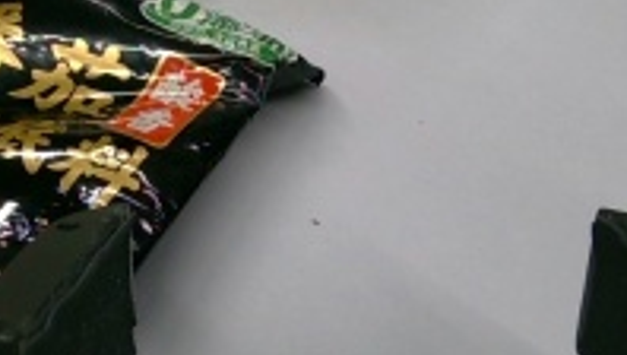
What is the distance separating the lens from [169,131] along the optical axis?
6.30 inches

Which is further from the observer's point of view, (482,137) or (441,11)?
(441,11)

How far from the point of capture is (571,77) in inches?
10.05

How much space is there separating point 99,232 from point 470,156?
0.150m

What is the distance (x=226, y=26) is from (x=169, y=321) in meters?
0.081

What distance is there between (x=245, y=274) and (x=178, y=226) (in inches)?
0.88

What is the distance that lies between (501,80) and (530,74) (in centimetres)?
1.4

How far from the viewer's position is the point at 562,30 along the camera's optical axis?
0.915 ft

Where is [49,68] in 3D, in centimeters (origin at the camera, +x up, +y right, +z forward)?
(2.7, -6.7, 17.1)

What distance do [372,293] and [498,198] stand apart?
56 mm

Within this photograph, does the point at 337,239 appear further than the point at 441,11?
No

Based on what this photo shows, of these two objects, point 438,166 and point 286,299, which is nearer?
point 286,299

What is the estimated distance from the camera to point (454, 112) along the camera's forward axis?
228 mm

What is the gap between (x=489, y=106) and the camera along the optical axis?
0.234 meters

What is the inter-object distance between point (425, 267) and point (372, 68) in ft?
0.278

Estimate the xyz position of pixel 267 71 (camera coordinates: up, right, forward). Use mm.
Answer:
(28, -12, 182)

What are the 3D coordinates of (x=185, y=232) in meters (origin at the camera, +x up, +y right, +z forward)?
(-0.014, -0.033, 0.175)

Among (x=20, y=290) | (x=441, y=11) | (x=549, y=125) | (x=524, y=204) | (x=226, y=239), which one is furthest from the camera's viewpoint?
(x=441, y=11)

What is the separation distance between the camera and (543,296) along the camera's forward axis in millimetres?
179

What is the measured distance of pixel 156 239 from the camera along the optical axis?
0.142 m

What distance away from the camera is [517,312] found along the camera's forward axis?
0.174 metres

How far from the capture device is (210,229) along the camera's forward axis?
0.177 meters

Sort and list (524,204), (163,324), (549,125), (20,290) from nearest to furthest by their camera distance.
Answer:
(20,290) < (163,324) < (524,204) < (549,125)
